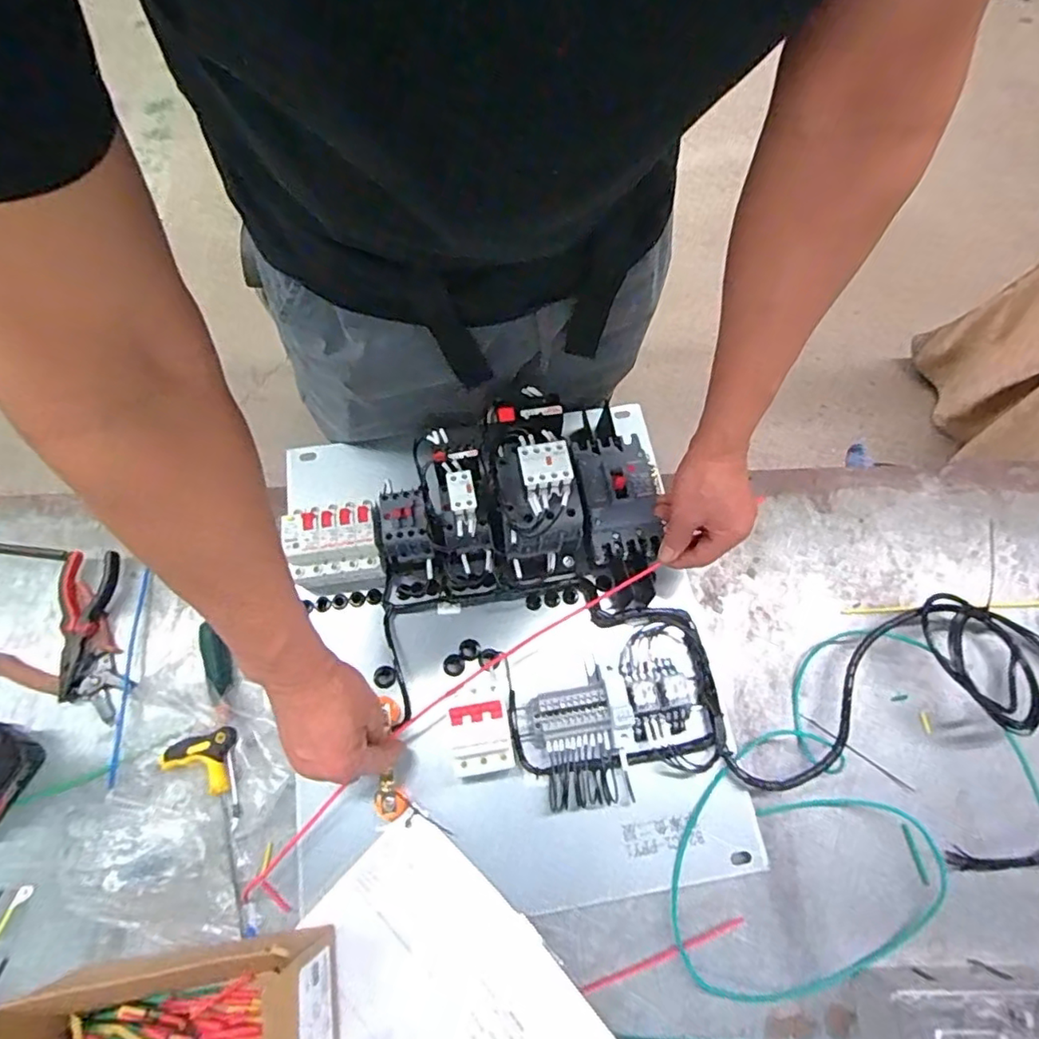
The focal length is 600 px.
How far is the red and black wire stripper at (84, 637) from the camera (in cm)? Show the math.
Edge pixels: (108, 551), (107, 725)
Real size ≈ 18.0 cm
Size in pixels = √((108 - 107)² + (725 - 551)²) = 174 px
Distance from the camera = focal length · real size / size in pixels = 600 · 18.0 / 174 = 62.1 cm
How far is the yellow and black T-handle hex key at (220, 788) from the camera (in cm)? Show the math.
Edge pixels: (228, 726), (241, 937)
Real size ≈ 19.5 cm
Size in pixels = √((241 - 228)² + (937 - 726)²) = 211 px
Distance from the camera = focal length · real size / size in pixels = 600 · 19.5 / 211 = 55.5 cm
